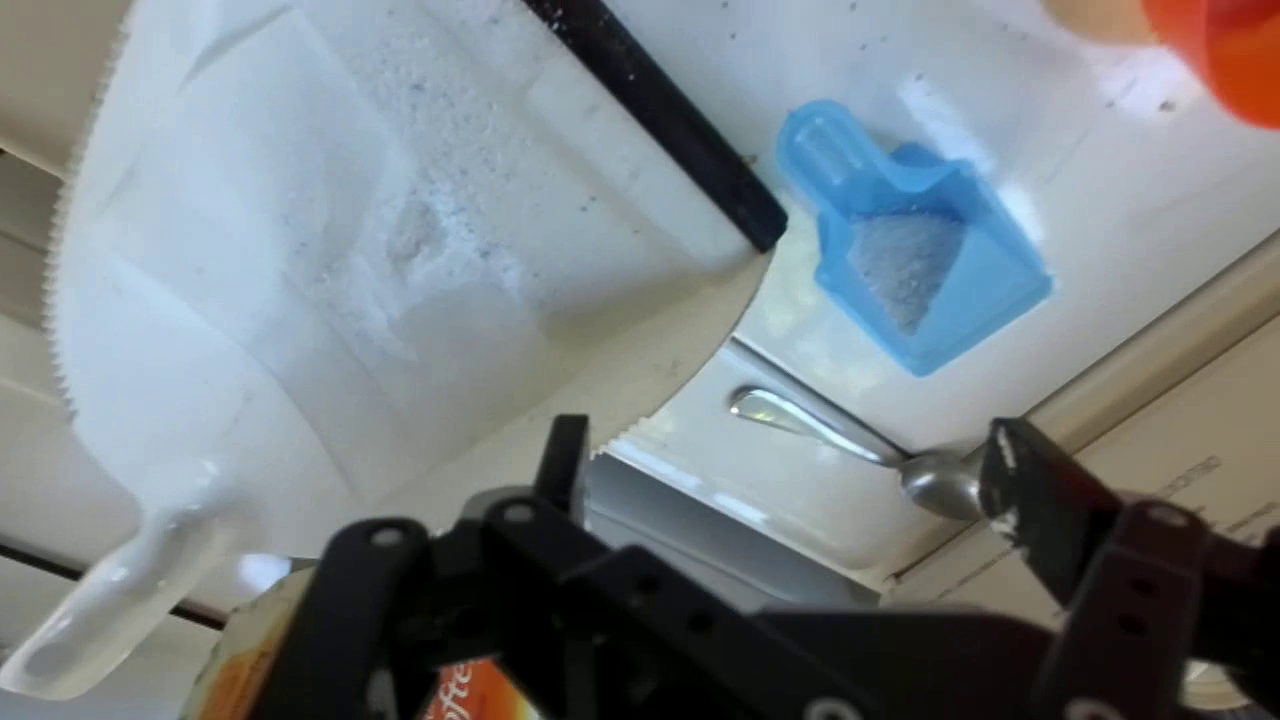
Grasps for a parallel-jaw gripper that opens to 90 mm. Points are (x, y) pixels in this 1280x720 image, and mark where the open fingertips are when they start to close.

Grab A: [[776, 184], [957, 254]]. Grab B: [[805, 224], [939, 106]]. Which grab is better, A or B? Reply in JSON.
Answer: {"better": "B", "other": "too_narrow"}

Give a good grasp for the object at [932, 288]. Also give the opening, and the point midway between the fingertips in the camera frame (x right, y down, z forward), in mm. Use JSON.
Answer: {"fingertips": [[812, 302], [980, 155]], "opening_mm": 84, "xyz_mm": [98, -52, 293]}

